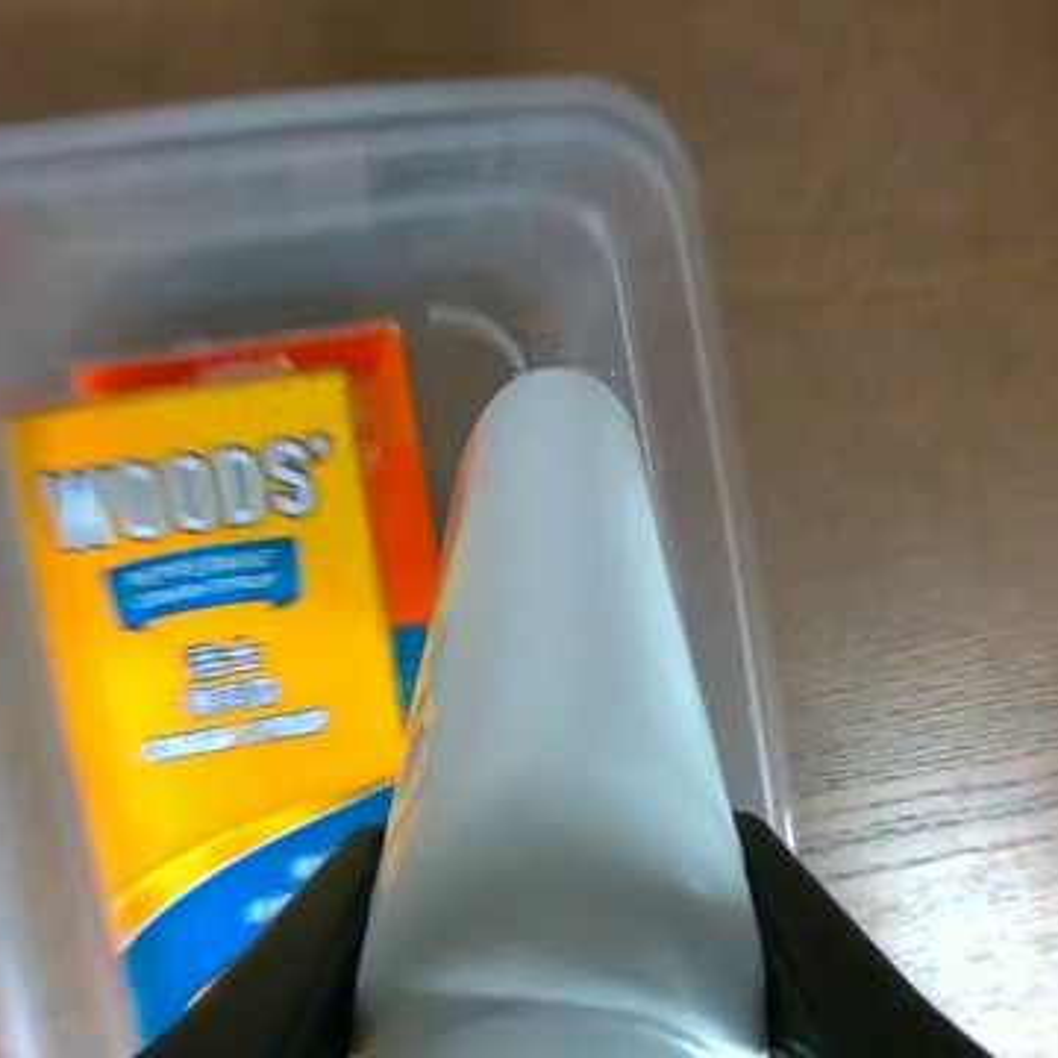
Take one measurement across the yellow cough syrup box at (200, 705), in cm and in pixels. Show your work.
Real size ≈ 5.5 cm
Opposite edges: (66, 730), (395, 670)
Size in pixels = √((395 − 66)² + (730 − 670)²) = 334 px
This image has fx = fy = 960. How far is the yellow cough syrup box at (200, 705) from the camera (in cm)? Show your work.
Distance = focal length × real size / size in pixels = 960 × 5.5 / 334 = 15.8 cm
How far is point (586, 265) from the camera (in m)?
0.261
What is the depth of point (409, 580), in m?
0.177
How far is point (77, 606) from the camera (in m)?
0.157
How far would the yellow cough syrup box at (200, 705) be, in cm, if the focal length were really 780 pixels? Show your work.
Distance = focal length × real size / size in pixels = 780 × 5.5 / 334 = 12.8 cm
